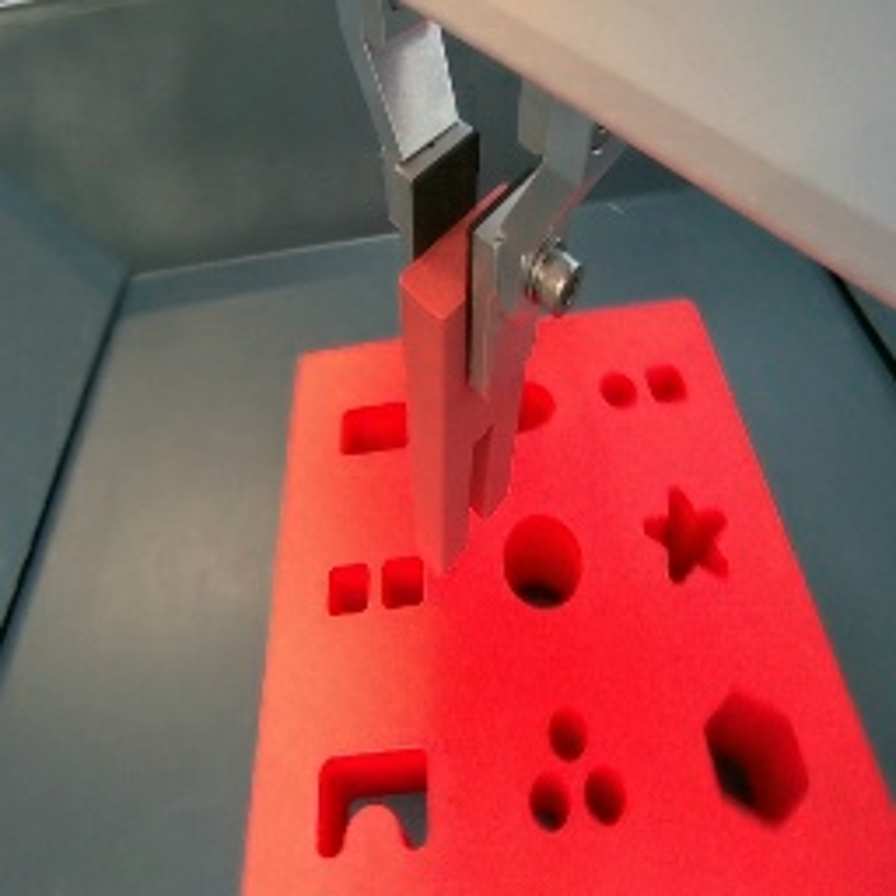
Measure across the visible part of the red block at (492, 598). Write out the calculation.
Physical size ~ 22.6 cm
Edges: (274, 598), (806, 598)
Apparent size = 806 - 274 = 532 px
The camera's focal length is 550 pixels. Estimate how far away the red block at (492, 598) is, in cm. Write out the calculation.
Distance from the camera = focal length * physical size / apparent size = 550 * 22.6 / 532 = 23.4 cm
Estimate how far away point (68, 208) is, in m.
0.420
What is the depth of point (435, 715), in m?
0.214
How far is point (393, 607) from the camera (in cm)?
25.4
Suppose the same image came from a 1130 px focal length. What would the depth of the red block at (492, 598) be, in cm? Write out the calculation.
Distance from the camera = focal length * physical size / apparent size = 1130 * 22.6 / 532 = 48.0 cm
